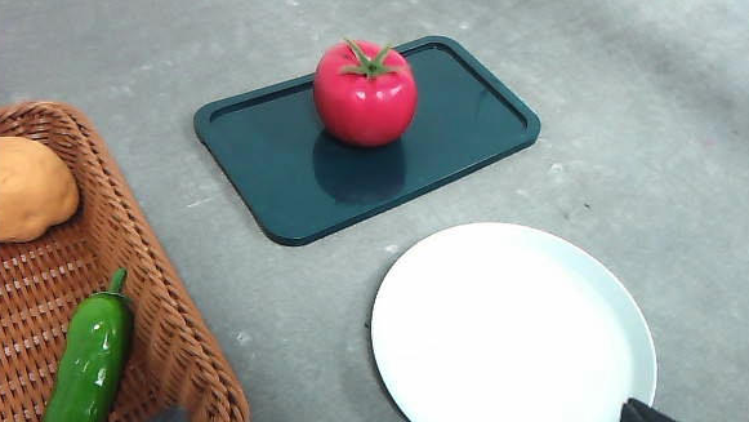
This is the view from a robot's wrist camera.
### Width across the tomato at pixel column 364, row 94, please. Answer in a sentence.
For the tomato at pixel column 364, row 94, the width is 8.0 centimeters.

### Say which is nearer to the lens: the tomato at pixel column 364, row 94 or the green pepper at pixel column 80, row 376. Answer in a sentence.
Comparing the tomato at pixel column 364, row 94 and the green pepper at pixel column 80, row 376, the smaller distance from the camera belongs to the green pepper.

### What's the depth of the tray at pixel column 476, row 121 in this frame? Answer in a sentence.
The distance from the camera to the tray at pixel column 476, row 121 is 52.1 centimeters.

